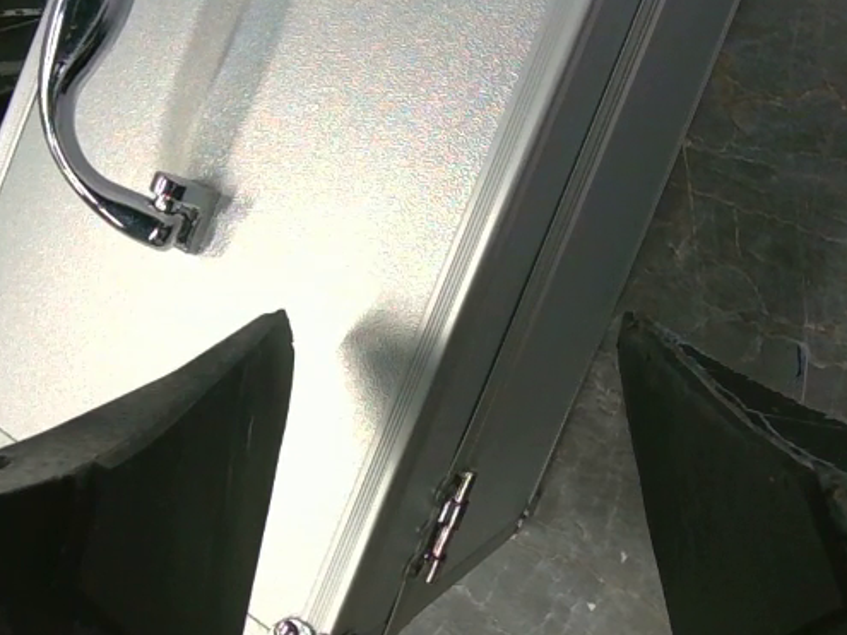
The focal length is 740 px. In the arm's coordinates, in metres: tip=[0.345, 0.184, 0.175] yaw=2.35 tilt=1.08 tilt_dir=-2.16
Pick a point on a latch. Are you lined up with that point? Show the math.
Latch: at (452, 510)
Spot straight below the gripper: (453, 326)
Error right in the image: about -0.015 m
Error up in the image: about -0.044 m
Image right, in the arm's axes = (cos(yaw), sin(yaw)) = (cos(2.35), sin(2.35)) = (-0.703, 0.711)
Image up, in the arm's axes = (-sin(yaw), cos(yaw)) = (-0.711, -0.703)
Move = error right * image right + error up * image up = -0.015 * (-0.703, 0.711) + (-0.044) * (-0.711, -0.703) = (0.042, 0.020) m
Target = tip + move = (0.345, 0.184) + (0.042, 0.020) = (0.387, 0.204) m
Length of the move = sqrt(0.042^2 + 0.020^2) = 0.047 m
Lined up (within 0.02 m)? 0.047 >= 0.02, so no
